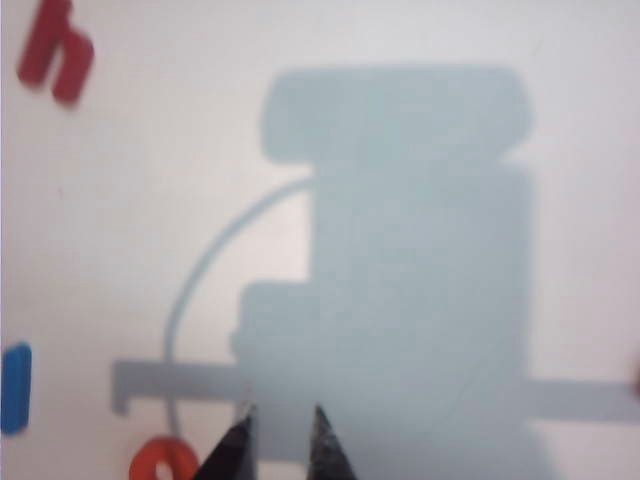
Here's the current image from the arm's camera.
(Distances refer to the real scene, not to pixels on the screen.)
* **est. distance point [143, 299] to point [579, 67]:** 16 cm.
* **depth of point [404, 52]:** 14 cm.
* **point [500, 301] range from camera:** 15 cm.
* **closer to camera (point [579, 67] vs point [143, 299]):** Point [579, 67].
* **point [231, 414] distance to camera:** 16 cm.
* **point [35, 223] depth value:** 16 cm.
